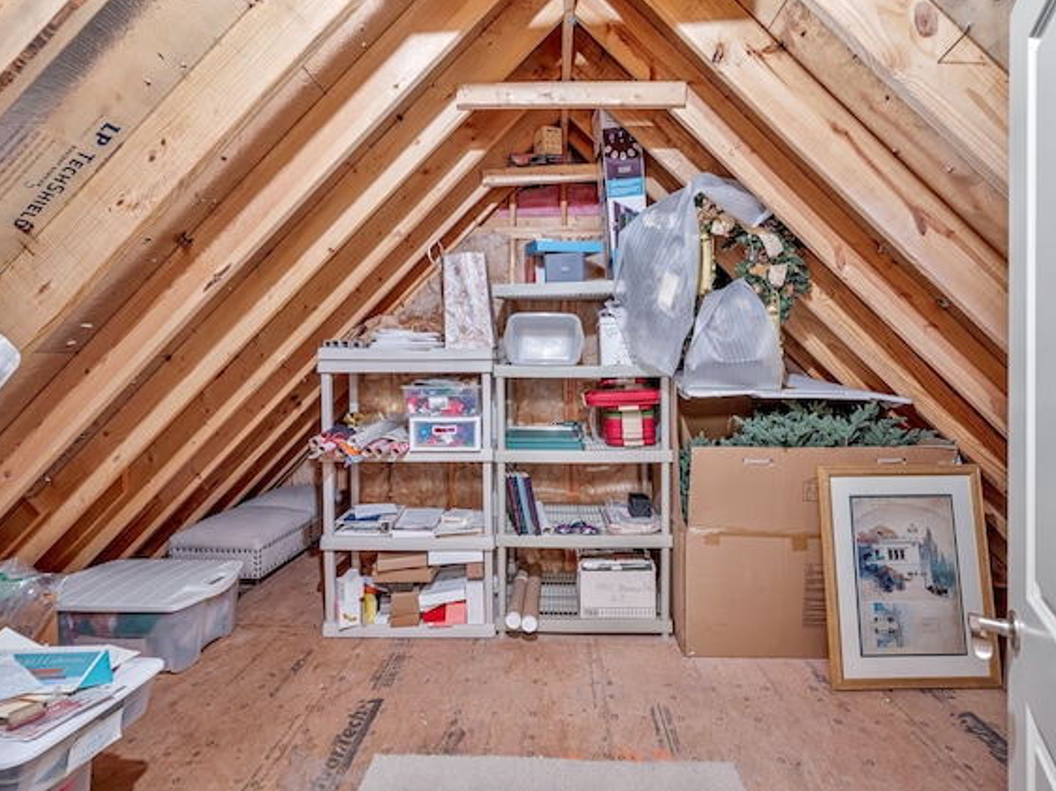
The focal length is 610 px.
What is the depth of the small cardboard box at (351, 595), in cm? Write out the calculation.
Opposite edges: (350, 568), (350, 628)
Actual size ≈ 26.7 cm
Size in pixels = 628 - 568 = 60 px
Distance from the camera = focal length × actual size / size in pixels = 610 × 26.7 / 60 = 271.4 cm
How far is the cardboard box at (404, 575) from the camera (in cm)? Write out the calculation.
Opposite edges: (371, 576), (436, 573)
Actual size ≈ 28.5 cm
Size in pixels = √((436 - 371)² + (576 - 573)²) = 65 px
Distance from the camera = focal length × actual size / size in pixels = 610 × 28.5 / 65 = 267.5 cm
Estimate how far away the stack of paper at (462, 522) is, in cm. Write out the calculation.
Opposite edges: (436, 527), (484, 524)
Actual size ≈ 21.9 cm
Size in pixels = √((484 - 436)² + (527 - 524)²) = 48 px
Distance from the camera = focal length × actual size / size in pixels = 610 × 21.9 / 48 = 278.3 cm
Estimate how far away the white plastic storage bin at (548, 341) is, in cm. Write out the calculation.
Opposite edges: (502, 338), (584, 338)
Actual size ≈ 37.8 cm
Size in pixels = 584 - 502 = 82 px
Distance from the camera = focal length × actual size / size in pixels = 610 × 37.8 / 82 = 281.2 cm
